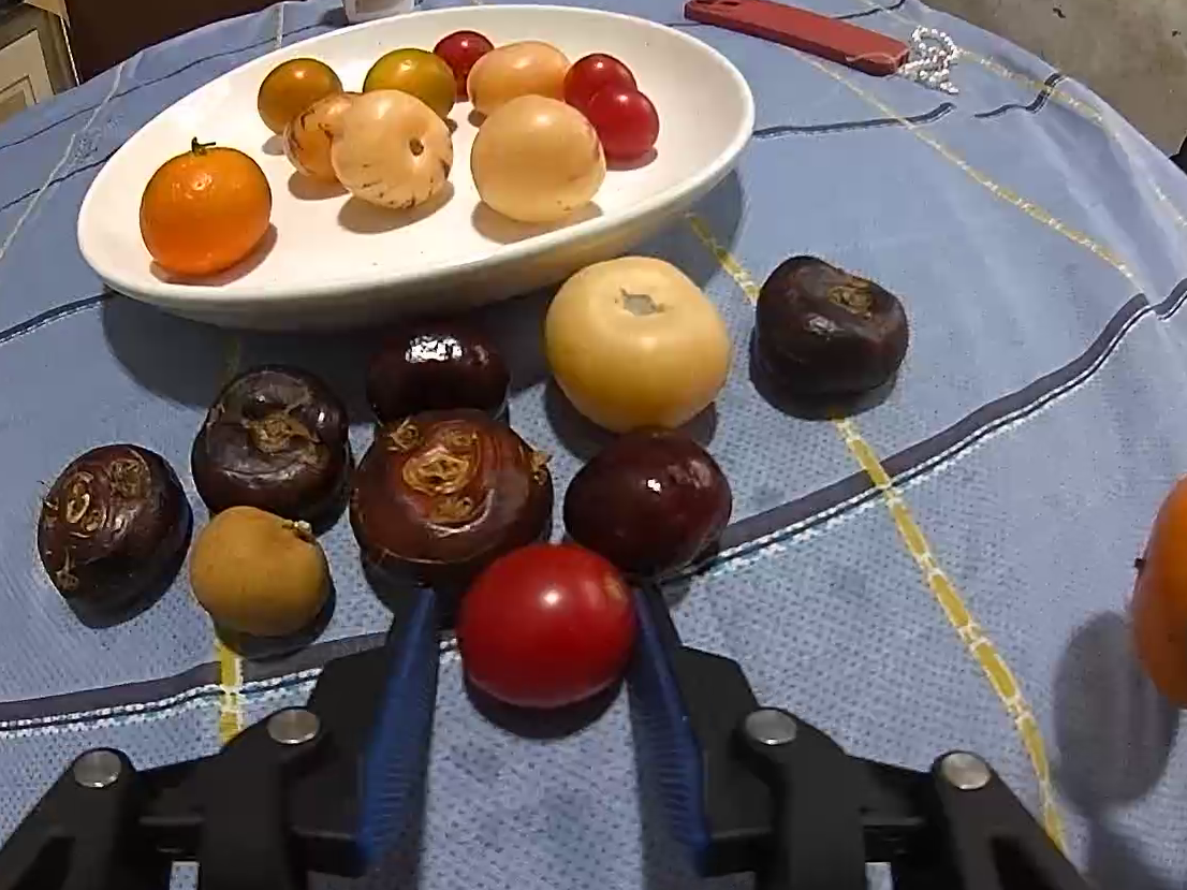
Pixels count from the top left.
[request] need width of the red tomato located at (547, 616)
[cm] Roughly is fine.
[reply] 3
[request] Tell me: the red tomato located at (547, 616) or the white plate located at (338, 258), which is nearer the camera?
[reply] red tomato
